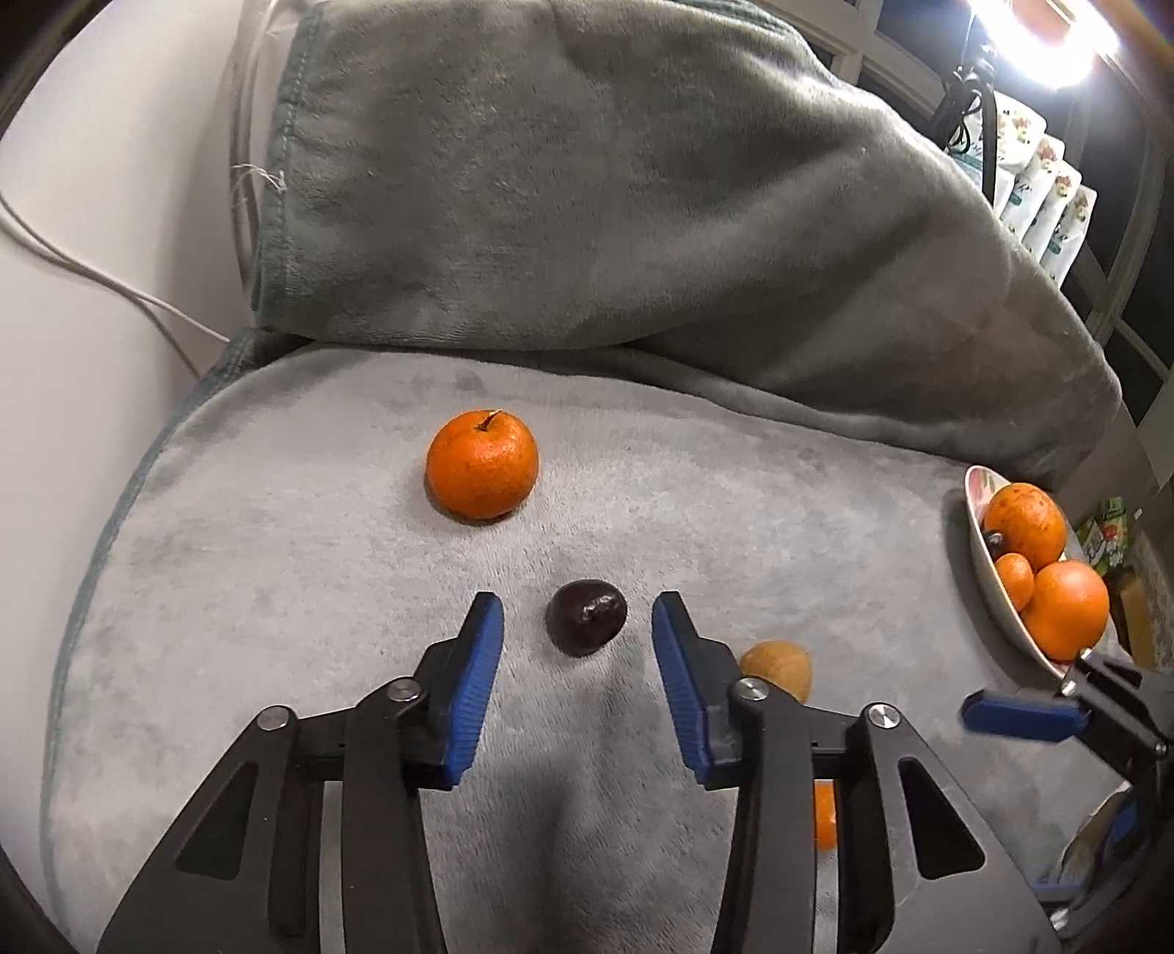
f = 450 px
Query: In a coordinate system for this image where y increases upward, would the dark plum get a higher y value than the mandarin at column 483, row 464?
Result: no
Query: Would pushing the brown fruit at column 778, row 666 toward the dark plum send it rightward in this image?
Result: no
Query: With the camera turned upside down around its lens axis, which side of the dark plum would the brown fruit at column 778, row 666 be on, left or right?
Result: left
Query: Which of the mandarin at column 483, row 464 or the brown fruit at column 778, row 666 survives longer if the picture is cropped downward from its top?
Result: the brown fruit
